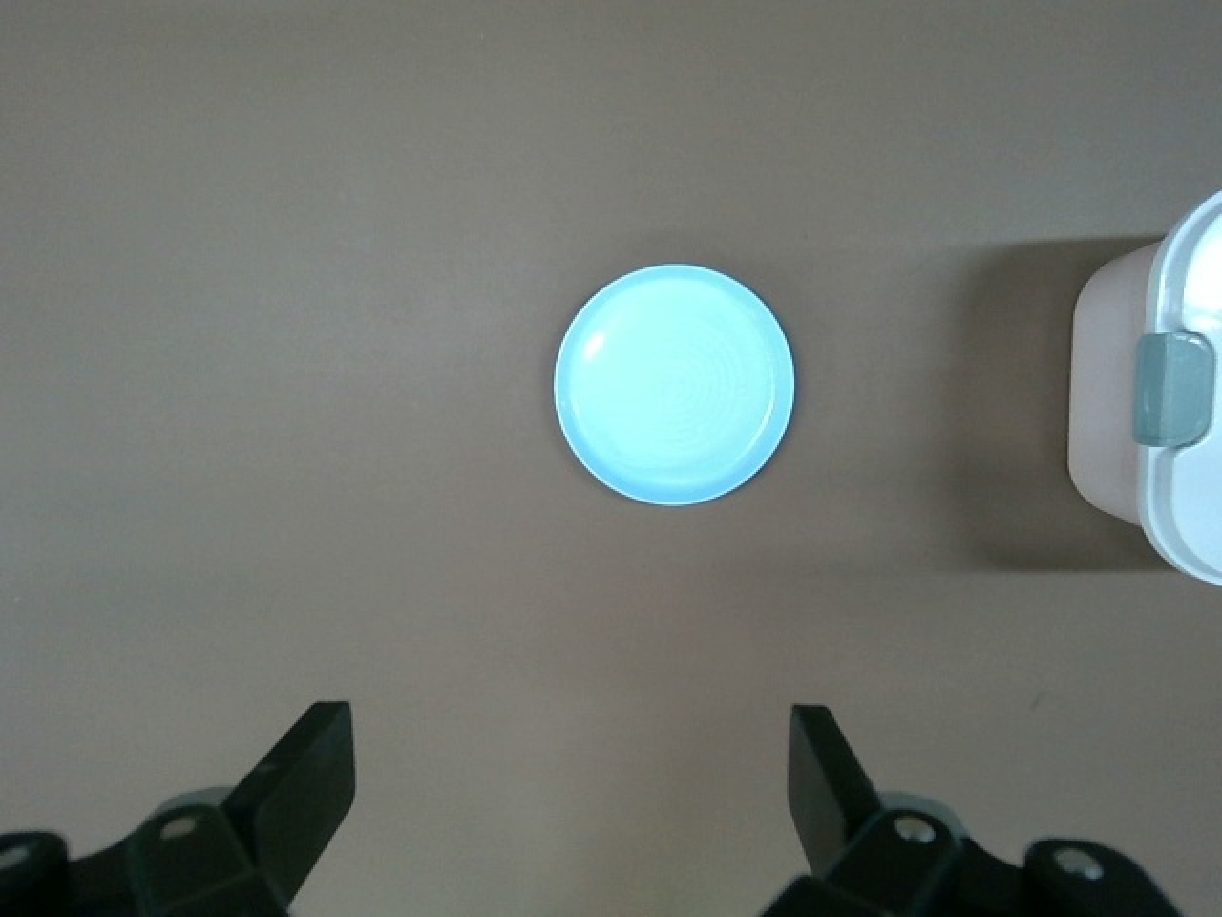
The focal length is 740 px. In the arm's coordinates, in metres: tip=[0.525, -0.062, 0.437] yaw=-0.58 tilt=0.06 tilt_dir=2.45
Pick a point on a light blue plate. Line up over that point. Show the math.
Light blue plate: pixel (673, 363)
Spot straight below the gripper: (638, 500)
Gap right in the picture ≈ 0.029 m
Gap up in the picture ≈ 0.107 m
Picture right, in the arm's axes = (cos(yaw), sin(yaw)) = (cos(-0.58), sin(-0.58)) = (0.836, -0.548)
Picture up, in the arm's axes = (-sin(yaw), cos(yaw)) = (0.548, 0.836)
Move = gap right × picture right + gap up × picture up = 0.029 × (0.836, -0.548) + 0.107 × (0.548, 0.836) = (0.083, 0.074) m
Target = tip + move = (0.525, -0.062) + (0.083, 0.074) = (0.608, 0.012) m
Distance to move = √(0.083² + 0.074²) = 0.111 m
Already lined up (within 0.02 m)? 0.111 ≥ 0.02, so no
